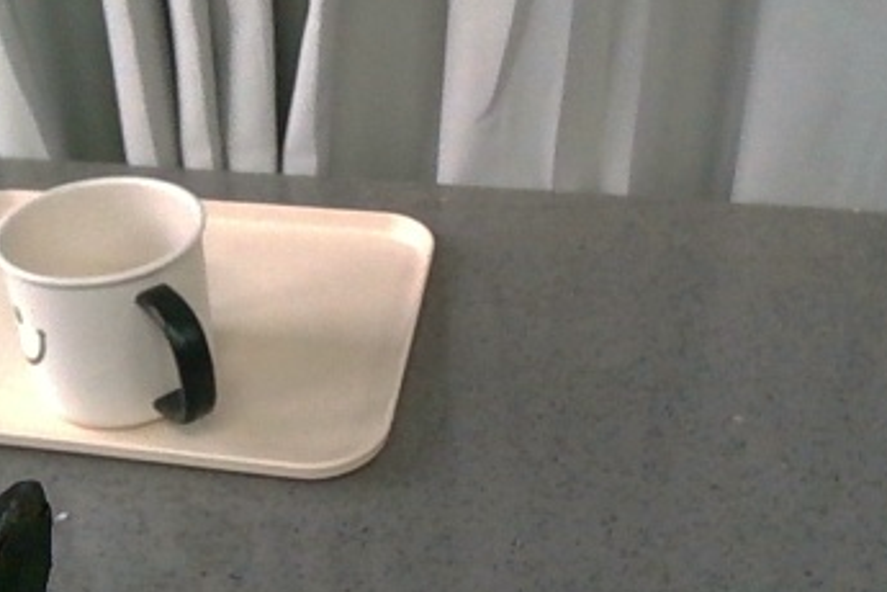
[request] Give the distance from the end effector fingertips to the mug at (104, 299). Round it.
[reply] 35 cm.
[request] How much farther forward along the gripper's pointing direction is the plate at (317, 333) than the fingertips? Round it.
[reply] 38 cm.
[request] Gripper needs to go left or right to reach the plate at (317, 333)?
[reply] Left.
